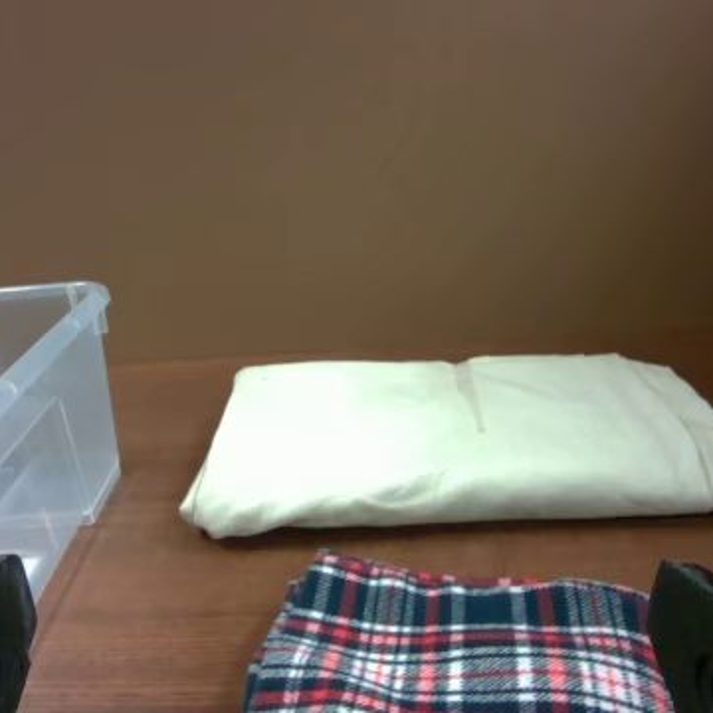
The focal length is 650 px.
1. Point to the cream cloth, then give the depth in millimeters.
(x=472, y=446), 401 mm
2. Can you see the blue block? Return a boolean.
False
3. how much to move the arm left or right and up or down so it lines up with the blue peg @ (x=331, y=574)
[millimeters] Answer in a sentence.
I can't see the blue peg here.
